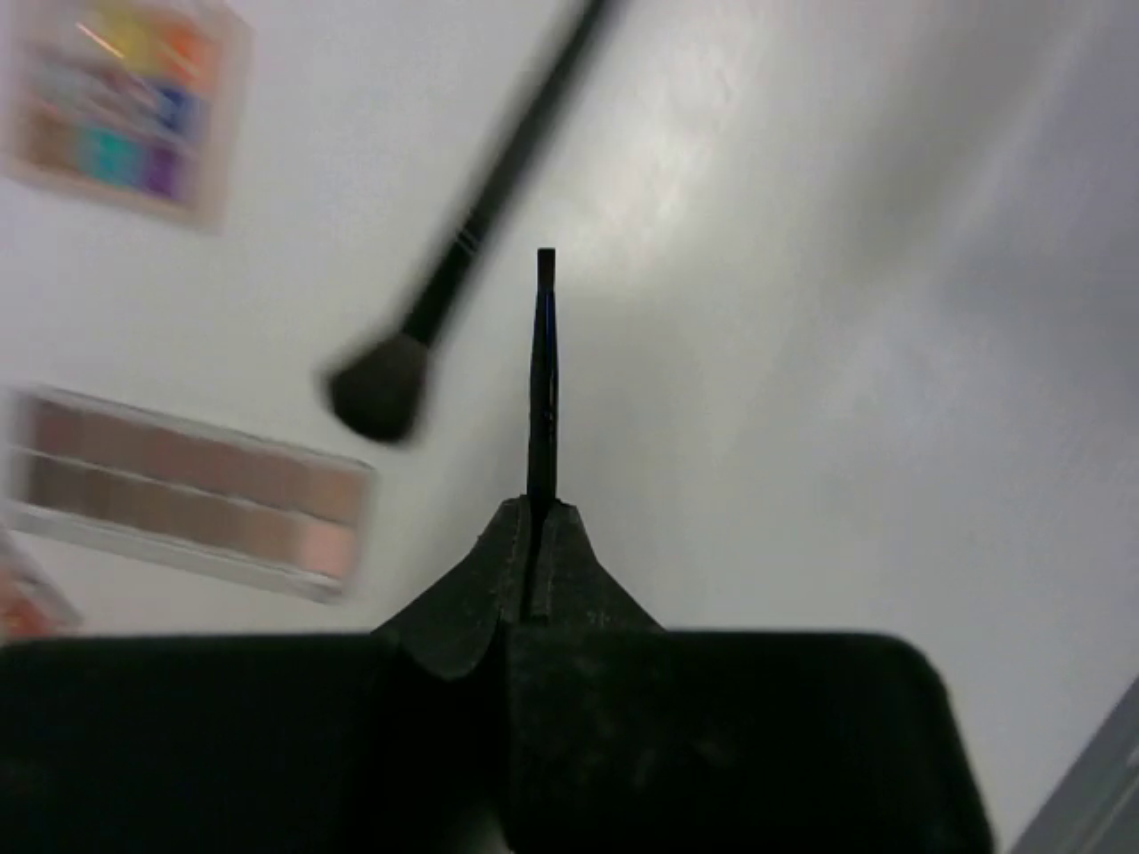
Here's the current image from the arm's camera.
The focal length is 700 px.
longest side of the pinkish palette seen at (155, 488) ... 5.1in.
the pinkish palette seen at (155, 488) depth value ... 10.0in.
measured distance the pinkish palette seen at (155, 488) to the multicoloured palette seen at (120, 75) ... 5.6in.
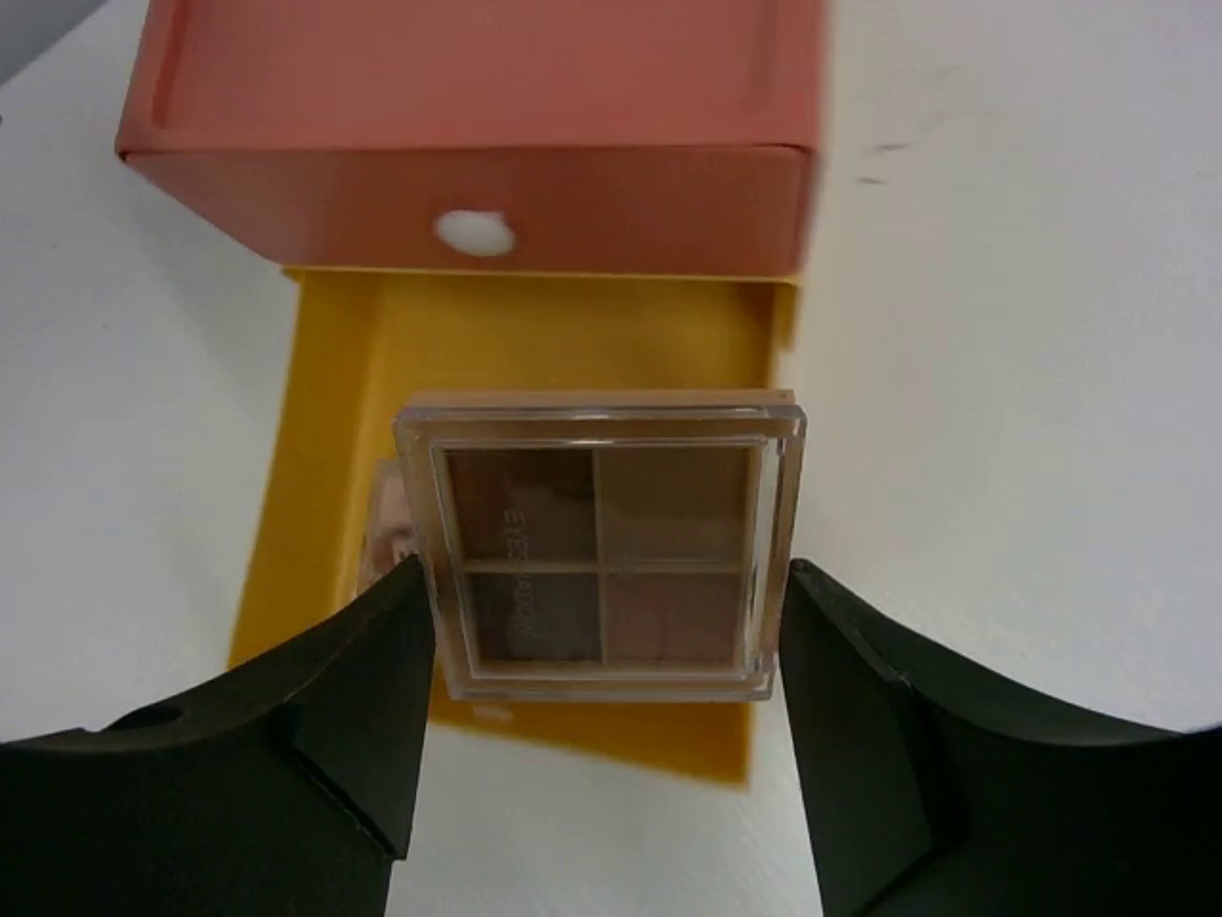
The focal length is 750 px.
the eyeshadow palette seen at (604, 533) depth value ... 5.2in.
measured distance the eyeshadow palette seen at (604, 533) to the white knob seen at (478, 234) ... 4.4in.
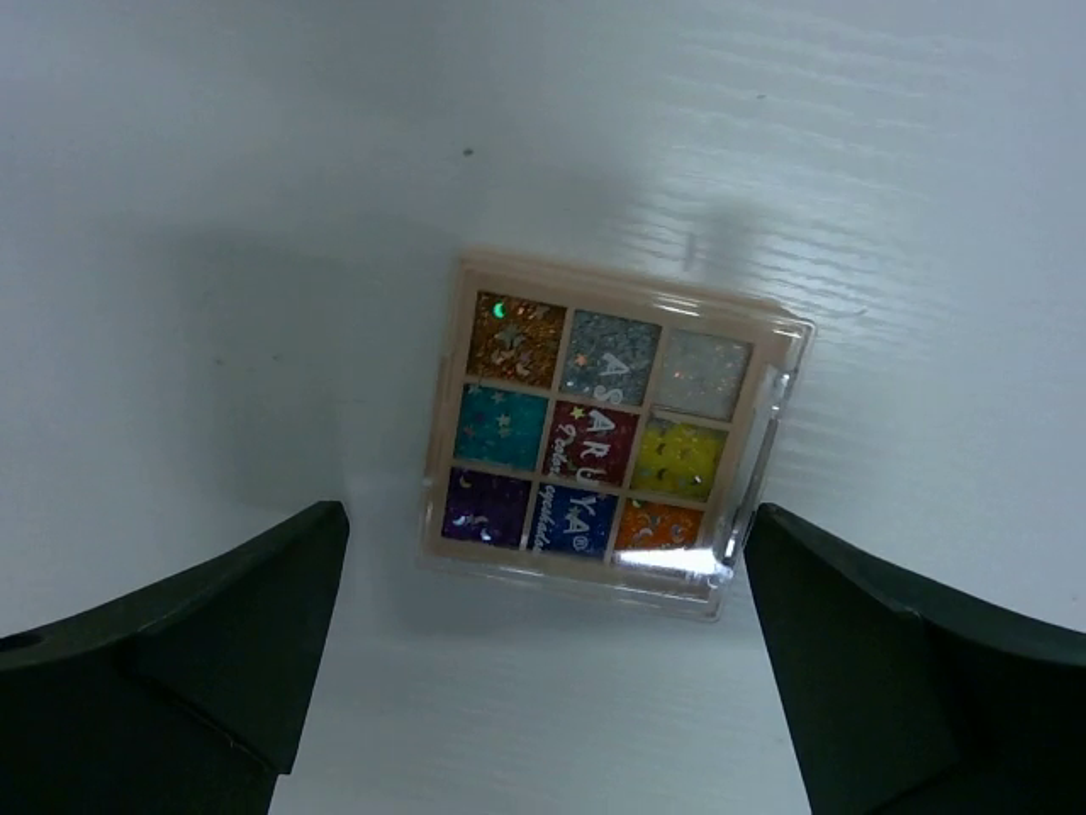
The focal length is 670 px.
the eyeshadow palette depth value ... 5.6in.
